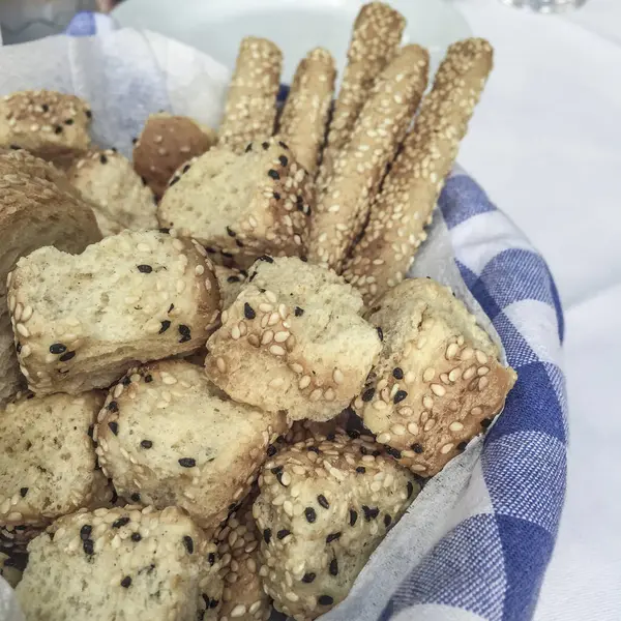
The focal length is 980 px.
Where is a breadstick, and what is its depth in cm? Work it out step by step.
Position in the image: (420, 172)
Endpoints: (364, 298), (480, 39)
Apparent span = sqrt((480 - 364)**2 + (298 - 39)**2) = 284 px
Physical span ~ 8.1 cm
Depth = focal length * physical span / apparent span = 980 * 8.1 / 284 = 28.0 cm
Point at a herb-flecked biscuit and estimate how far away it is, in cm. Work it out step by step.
Position in the image: (110, 307)
Endpoints: (17, 336), (213, 276)
Apparent span = sqrt((213 - 17)**2 + (336 - 276)**2) = 205 px
Physical span ~ 4.8 cm
Depth = focal length * physical span / apparent span = 980 * 4.8 / 205 = 22.9 cm
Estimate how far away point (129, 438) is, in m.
0.230
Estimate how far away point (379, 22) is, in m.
0.309
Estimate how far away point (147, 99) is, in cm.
31.1
